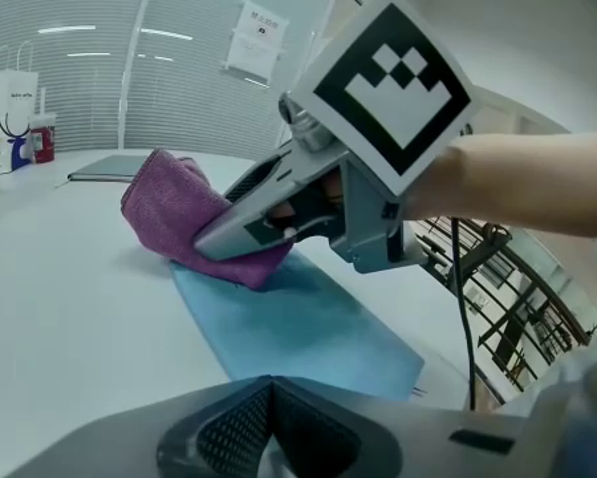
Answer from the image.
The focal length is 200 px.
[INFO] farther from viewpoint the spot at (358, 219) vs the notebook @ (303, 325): The notebook @ (303, 325)
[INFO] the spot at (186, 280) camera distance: 14.7cm
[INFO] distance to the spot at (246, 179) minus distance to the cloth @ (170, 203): 3.4cm
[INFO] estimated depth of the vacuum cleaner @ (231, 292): Not in the image
